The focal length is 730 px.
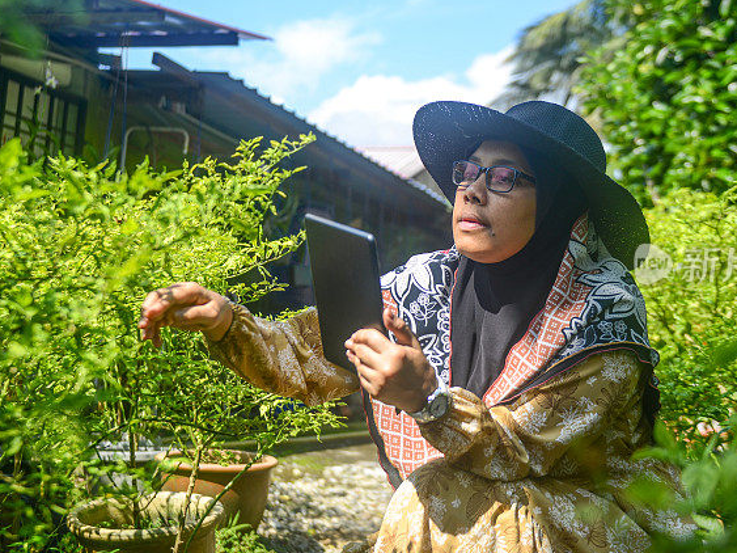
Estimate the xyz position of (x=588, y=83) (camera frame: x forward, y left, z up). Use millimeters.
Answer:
(5445, -1669, 1464)

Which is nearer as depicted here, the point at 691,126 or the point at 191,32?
the point at 691,126

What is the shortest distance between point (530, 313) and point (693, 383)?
0.69 metres

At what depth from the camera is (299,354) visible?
7.11 feet

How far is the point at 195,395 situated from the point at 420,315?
875 mm

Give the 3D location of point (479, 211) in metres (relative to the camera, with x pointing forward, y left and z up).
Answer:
(2.07, -0.32, 0.19)

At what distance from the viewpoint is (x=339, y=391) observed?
88.3 inches

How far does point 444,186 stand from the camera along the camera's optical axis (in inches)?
104

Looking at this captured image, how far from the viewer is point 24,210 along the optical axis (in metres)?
1.60

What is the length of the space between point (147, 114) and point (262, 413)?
5.67 m

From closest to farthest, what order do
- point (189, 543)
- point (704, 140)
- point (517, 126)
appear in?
point (517, 126) < point (189, 543) < point (704, 140)

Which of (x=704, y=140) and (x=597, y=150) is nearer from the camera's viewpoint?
(x=597, y=150)

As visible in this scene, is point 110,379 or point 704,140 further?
point 704,140

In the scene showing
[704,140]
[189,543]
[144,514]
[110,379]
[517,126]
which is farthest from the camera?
[704,140]

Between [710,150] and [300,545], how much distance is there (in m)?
3.47

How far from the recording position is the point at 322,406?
291 cm

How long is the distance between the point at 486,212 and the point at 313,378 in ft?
2.30

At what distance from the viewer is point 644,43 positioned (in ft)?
16.5

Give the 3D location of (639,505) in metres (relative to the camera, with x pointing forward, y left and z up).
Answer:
(1.87, -0.70, -0.59)

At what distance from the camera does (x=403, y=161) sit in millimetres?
31332

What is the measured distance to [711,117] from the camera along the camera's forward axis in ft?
14.6

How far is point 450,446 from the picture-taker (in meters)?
1.63

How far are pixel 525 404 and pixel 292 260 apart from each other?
7795 millimetres
